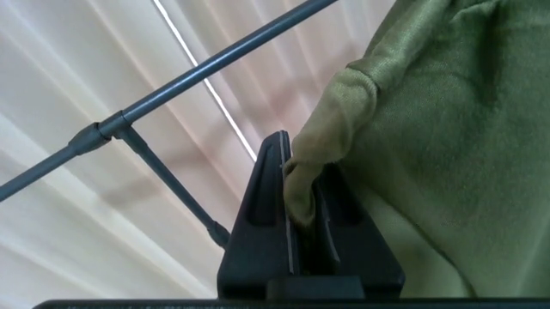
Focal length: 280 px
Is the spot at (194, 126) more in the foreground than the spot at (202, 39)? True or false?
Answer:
False
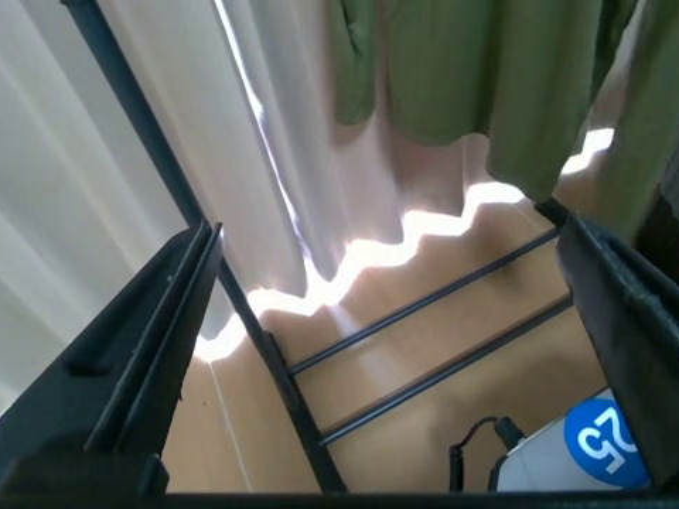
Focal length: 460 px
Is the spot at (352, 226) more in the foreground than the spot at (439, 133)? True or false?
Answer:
False
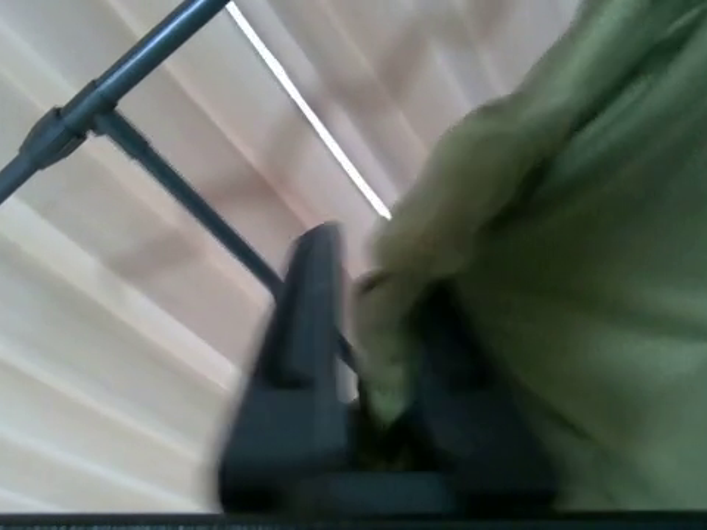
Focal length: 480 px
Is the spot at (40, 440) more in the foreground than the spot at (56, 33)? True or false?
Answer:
False
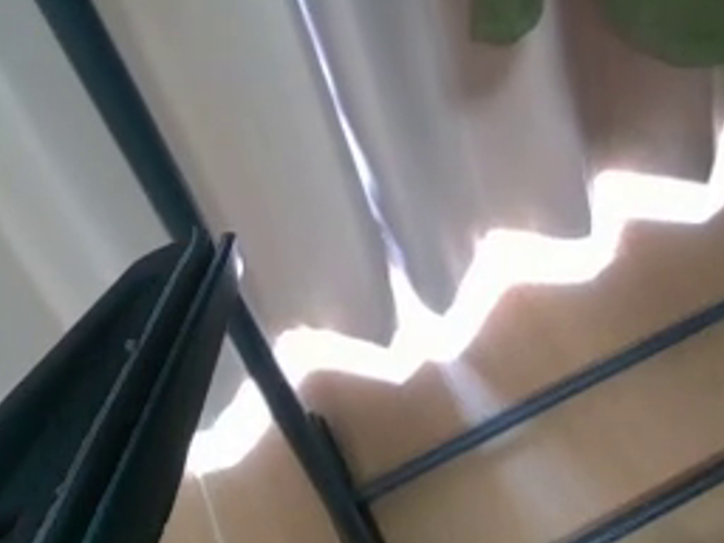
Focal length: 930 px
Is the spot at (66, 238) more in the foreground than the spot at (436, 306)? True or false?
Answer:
True
